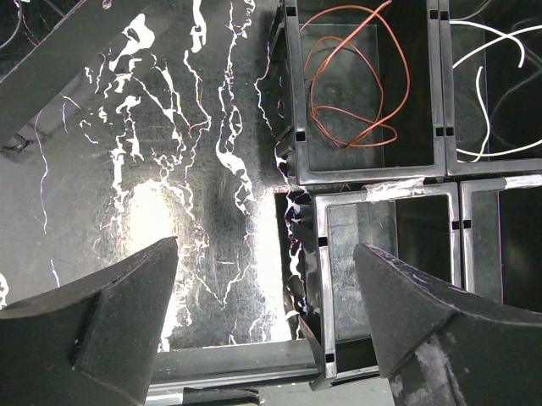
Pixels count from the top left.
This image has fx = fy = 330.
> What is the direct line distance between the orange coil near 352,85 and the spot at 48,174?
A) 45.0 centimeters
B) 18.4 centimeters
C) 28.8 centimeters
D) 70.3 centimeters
C) 28.8 centimeters
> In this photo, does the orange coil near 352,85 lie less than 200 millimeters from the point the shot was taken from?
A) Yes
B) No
B) No
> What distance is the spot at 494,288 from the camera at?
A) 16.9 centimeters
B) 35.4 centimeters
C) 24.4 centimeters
B) 35.4 centimeters
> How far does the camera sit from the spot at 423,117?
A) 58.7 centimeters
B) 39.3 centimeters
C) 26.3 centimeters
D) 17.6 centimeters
C) 26.3 centimeters
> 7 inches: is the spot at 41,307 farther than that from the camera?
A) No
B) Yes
A) No
